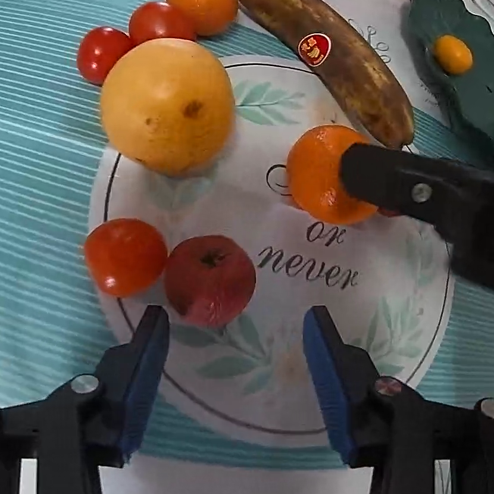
Operator: Please work out how wide the dark red rough-skinned fruit at pixel column 208, row 275 is. Report lengths in mm.
Robot: 32
Operator: Tell me the distance from the viewpoint to the dark red rough-skinned fruit at pixel column 208, row 275. Report lengths in mm.
Robot: 121
